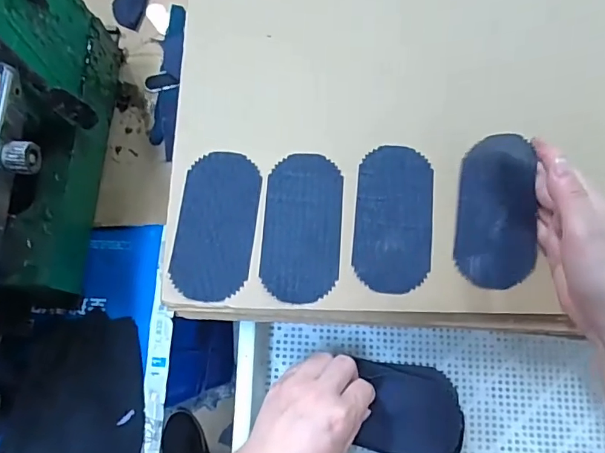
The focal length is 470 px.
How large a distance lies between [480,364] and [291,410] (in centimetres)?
19.9

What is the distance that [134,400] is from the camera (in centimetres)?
49.4

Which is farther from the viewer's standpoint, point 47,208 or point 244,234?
point 47,208

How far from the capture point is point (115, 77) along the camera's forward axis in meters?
0.568

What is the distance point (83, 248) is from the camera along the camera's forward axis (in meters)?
0.526

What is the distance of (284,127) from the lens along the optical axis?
1.445ft

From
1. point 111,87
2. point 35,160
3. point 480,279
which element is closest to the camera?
point 35,160

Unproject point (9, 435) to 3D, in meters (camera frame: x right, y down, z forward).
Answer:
(-0.294, 0.210, 0.475)

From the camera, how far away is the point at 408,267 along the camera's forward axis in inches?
15.91

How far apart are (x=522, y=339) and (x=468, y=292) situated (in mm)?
105

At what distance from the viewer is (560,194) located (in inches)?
12.98

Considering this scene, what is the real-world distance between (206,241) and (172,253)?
0.101 feet

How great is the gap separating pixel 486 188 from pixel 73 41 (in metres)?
0.424

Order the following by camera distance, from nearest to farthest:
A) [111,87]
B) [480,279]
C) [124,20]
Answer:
[480,279]
[111,87]
[124,20]

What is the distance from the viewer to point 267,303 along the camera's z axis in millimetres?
397

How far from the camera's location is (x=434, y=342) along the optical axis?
1.498ft

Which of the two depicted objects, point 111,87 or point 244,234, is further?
point 111,87

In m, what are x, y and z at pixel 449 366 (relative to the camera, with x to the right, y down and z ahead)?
(0.140, 0.134, 0.451)

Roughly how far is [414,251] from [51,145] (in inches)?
14.69

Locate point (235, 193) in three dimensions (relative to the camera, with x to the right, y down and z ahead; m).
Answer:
(-0.060, -0.029, 0.419)

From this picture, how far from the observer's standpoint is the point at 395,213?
1.366 ft

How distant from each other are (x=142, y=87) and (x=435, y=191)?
1.244ft

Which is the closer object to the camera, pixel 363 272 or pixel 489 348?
pixel 363 272
